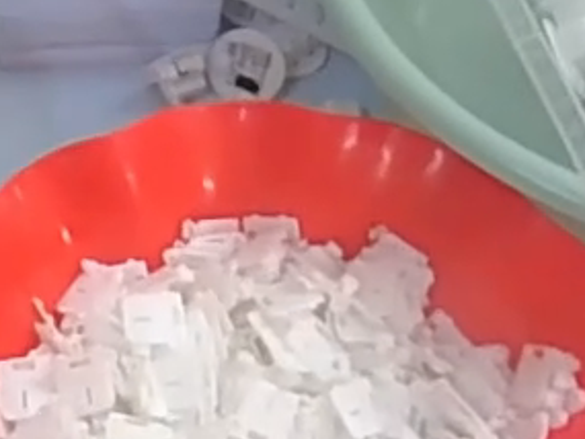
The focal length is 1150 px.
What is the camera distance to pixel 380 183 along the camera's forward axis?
41.6 centimetres

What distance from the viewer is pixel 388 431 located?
0.39m

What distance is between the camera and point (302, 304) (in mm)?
389

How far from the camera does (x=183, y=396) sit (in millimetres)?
371

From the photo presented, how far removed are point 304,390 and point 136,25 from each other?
18.8 centimetres

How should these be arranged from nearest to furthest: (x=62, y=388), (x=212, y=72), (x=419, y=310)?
(x=62, y=388)
(x=419, y=310)
(x=212, y=72)

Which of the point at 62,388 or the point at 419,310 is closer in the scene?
the point at 62,388

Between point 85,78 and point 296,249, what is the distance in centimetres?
14.2

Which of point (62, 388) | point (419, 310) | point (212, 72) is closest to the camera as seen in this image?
point (62, 388)

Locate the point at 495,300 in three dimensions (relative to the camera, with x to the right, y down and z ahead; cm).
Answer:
(6.6, 2.6, 40.3)

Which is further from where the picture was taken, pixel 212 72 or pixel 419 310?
pixel 212 72

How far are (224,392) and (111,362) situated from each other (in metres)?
0.04

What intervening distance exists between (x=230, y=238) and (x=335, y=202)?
0.131 ft

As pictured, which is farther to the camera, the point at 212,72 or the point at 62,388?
the point at 212,72

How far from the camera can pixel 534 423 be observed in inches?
15.02

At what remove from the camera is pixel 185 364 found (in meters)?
0.38

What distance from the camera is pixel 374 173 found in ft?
1.36

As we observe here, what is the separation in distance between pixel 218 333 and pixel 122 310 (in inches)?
1.28

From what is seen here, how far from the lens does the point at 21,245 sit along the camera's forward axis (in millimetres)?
374

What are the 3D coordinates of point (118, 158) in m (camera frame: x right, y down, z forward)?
(-0.061, -0.021, 0.398)

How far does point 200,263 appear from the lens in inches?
15.86

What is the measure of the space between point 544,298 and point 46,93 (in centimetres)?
22.7

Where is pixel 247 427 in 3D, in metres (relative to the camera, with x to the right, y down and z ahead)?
(-0.015, 0.064, 0.366)
